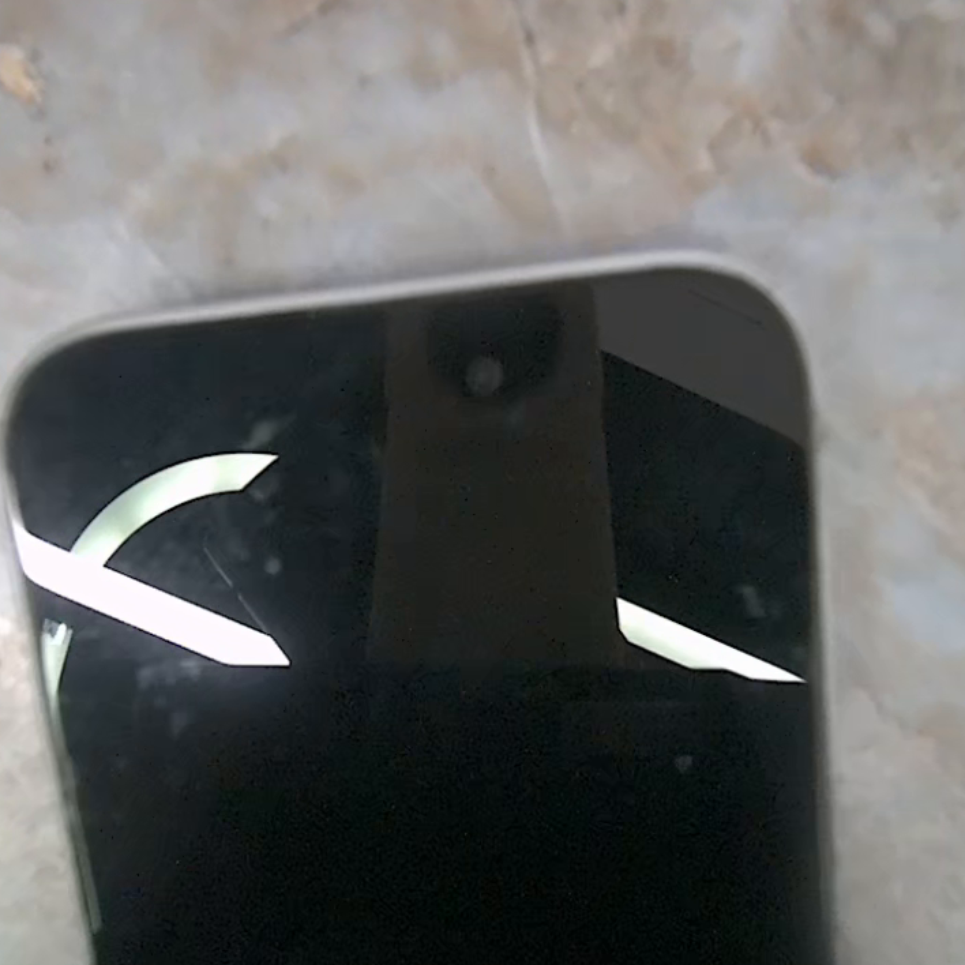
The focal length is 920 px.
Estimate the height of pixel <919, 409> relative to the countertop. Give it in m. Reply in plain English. Relative to the countertop, the height of pixel <919, 409> is 0.000 meters.
